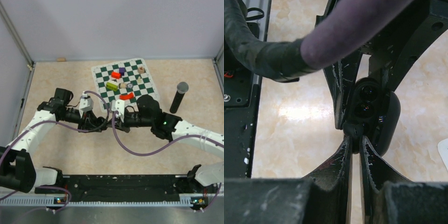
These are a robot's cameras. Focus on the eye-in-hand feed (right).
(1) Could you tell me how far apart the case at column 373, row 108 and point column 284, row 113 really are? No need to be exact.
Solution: ~255 millimeters
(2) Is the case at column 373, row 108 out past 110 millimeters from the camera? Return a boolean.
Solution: true
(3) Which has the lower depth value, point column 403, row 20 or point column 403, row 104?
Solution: point column 403, row 20
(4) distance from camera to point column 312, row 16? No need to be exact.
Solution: ~485 millimeters
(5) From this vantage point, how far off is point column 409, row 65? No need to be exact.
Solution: ~154 millimeters
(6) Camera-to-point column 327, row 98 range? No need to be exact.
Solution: ~397 millimeters
